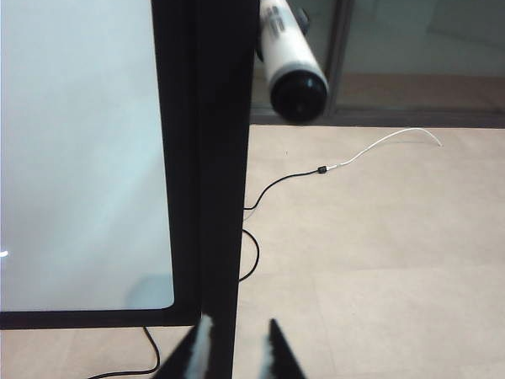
Question: What two moves in the plane at right angles to the fingers would put the TCP in line with the marker pen at (286, 46)?
Answer: Right 11 mm, up 56 mm

Question: Gripper needs to go left or right to reach the whiteboard at (75, 143)?
Answer: Left

Question: How far ahead, along the approach direction, is the marker pen at (286, 46) from the gripper fingers?
Answer: 51 mm

Question: My camera shows the whiteboard at (75, 143); should I move up or down in this frame to point straight at it?
Answer: Up

Question: How far ahead of the fingertips is the whiteboard at (75, 143), measured along the gripper's pointing direction?
Answer: 76 mm

